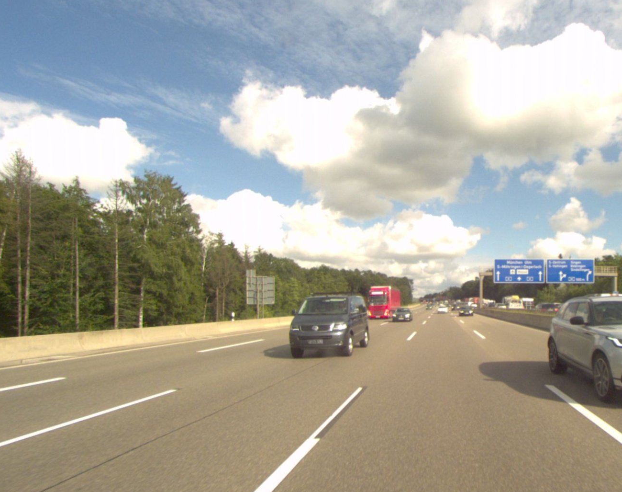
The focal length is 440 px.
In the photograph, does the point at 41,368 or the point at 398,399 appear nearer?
the point at 398,399

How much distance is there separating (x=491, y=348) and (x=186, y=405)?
10.3 meters

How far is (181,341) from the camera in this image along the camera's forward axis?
973 inches

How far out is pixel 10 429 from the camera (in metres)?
7.63

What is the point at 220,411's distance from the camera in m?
7.65

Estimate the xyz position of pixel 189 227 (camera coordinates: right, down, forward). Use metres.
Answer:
(-14.98, -2.02, 67.43)

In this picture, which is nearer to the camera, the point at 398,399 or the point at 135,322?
the point at 398,399

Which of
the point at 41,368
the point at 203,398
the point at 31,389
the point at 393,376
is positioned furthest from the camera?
the point at 41,368

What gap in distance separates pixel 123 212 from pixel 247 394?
5893 cm

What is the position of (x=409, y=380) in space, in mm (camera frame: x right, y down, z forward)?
(2239, 3010, 9379)

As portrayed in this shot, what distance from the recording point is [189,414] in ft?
25.2

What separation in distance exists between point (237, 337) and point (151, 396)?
18.0 metres

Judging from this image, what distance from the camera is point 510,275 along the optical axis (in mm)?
71135

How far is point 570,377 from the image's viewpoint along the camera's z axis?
740 centimetres

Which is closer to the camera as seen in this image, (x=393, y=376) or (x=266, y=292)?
(x=393, y=376)

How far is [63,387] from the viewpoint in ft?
38.1

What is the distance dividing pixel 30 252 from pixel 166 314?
785 inches

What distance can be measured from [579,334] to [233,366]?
33.1ft

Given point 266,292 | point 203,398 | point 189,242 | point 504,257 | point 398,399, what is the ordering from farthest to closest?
point 504,257
point 189,242
point 266,292
point 203,398
point 398,399

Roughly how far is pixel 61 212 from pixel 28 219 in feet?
11.0

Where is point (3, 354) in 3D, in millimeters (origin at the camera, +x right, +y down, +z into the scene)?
(-9338, 3666, 17025)

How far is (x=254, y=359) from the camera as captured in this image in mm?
15344

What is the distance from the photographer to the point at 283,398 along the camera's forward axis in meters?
8.33
